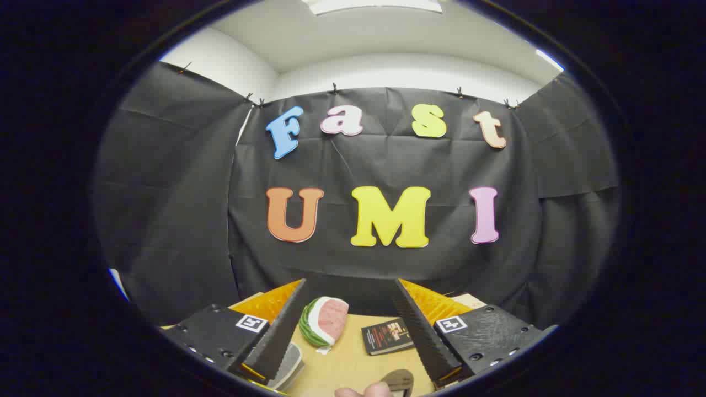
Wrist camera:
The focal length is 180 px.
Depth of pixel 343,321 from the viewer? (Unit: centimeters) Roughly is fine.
about 48 centimeters
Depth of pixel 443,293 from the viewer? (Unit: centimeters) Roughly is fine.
about 66 centimeters
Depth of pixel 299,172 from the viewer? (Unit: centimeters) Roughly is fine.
about 89 centimeters
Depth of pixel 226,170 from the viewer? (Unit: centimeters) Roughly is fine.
about 88 centimeters
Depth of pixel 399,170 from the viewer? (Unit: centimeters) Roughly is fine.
about 78 centimeters
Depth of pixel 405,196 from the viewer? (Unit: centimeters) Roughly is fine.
about 77 centimeters
